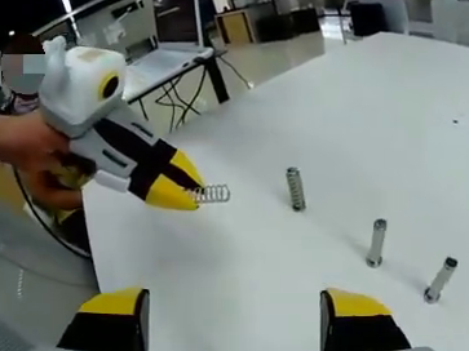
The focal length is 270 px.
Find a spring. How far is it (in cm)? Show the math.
Pixel: (213, 194)
Edges: (190, 194), (230, 194)
Size in the image = 230 - 190 = 40 px
Real size ≈ 3.9 cm
Distance from the camera = focal length · real size / size in the image = 270 · 3.9 / 40 = 26.3 cm
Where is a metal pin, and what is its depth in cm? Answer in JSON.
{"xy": [432, 292], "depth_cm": 17.5}
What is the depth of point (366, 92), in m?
0.515
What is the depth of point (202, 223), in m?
0.356
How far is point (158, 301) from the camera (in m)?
0.275
